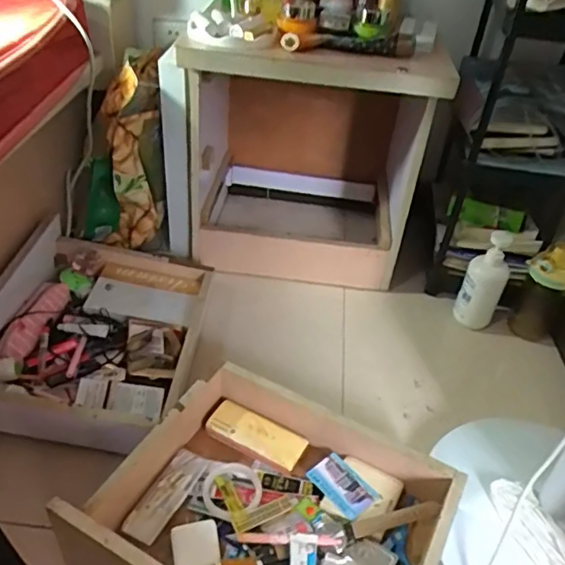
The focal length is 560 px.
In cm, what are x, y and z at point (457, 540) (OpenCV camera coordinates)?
(22.7, 33.5, 72.6)

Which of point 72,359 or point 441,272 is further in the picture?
point 441,272

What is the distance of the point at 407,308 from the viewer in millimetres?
1123

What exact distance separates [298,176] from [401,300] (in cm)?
43.2

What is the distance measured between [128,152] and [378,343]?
1.917ft

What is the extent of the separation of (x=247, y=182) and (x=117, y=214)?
37.3cm

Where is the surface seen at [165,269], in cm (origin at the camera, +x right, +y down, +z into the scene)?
(-22.3, -2.5, 106.4)

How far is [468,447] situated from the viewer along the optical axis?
861 millimetres

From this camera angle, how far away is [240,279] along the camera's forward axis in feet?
3.82

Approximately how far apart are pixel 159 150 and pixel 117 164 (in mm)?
94

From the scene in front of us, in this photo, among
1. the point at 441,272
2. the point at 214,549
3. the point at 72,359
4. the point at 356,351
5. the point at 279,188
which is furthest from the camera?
the point at 279,188

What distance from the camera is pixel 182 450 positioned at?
776 millimetres

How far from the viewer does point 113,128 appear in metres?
1.01

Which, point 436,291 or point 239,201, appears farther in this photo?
point 239,201

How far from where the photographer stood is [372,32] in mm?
972

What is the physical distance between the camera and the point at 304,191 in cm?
139.8

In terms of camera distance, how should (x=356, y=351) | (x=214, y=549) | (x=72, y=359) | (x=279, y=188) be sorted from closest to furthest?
(x=214, y=549) → (x=72, y=359) → (x=356, y=351) → (x=279, y=188)

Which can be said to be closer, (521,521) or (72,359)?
(521,521)

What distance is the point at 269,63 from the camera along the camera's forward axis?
0.92m

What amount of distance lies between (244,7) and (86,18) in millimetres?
293

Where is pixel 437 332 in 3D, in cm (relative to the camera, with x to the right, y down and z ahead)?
(30.6, 9.9, 110.4)

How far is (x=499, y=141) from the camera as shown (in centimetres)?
99.5

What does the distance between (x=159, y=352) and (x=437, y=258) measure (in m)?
0.58
